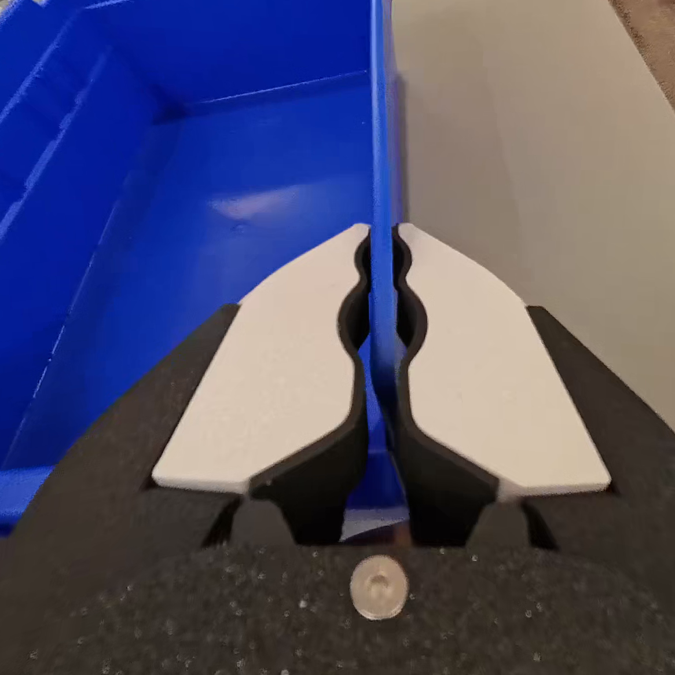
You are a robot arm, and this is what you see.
what depth is the spot at (x=63, y=441) at
[mm]
Answer: 236
Is the spot at (x=648, y=161) nearer to the point the photo was taken from than the spot at (x=346, y=138)? Reply YES or NO.
Answer: YES
How far into the scene is the spot at (x=225, y=13), counting from the camera, in mm?
Answer: 275
